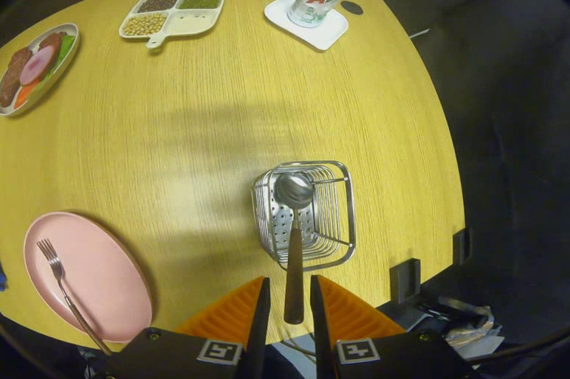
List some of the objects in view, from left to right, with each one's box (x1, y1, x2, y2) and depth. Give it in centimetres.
metal wire basket: [253, 161, 356, 271], 30.3 cm
black plastic bracket: [390, 258, 421, 305], 36.1 cm
black plastic bracket: [453, 228, 471, 265], 43.0 cm

